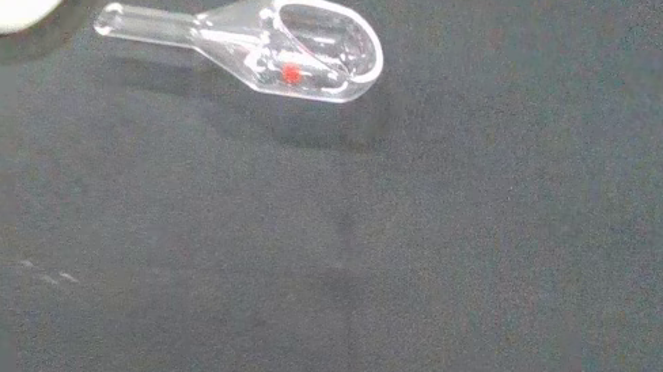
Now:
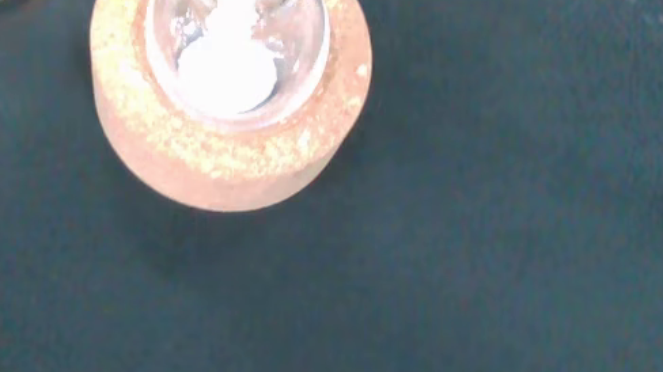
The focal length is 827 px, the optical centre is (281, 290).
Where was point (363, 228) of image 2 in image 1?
out of view
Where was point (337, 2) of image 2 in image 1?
out of view
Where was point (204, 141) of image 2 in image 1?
out of view
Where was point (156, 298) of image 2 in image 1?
out of view
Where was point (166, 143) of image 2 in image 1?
out of view
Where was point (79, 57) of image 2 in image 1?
out of view
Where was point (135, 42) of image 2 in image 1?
out of view
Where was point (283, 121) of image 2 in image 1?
out of view
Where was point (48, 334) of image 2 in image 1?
out of view
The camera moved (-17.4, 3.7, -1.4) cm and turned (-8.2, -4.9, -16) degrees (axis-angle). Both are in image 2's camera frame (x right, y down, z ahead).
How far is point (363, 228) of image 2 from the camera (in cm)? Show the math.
Match in image 1: out of view, so can't triangulate
Depth: about 25.6 cm
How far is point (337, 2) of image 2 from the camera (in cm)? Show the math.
Match in image 1: out of view, so can't triangulate
Depth: about 23.3 cm
